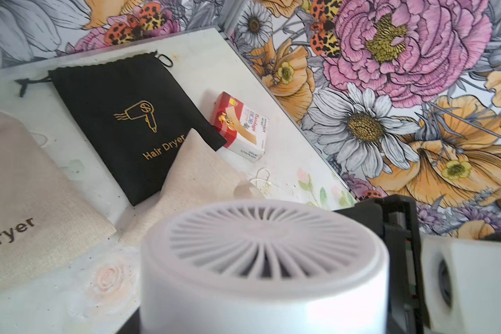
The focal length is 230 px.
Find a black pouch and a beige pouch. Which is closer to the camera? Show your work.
Black pouch: pixel (135, 114), depth ≈ 44.4 cm
Beige pouch: pixel (16, 222), depth ≈ 24.7 cm
Depths: 24.7 < 44.4
Closer to the camera: beige pouch
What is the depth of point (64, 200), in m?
0.292
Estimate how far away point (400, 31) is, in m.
0.561
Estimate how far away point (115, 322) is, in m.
0.305
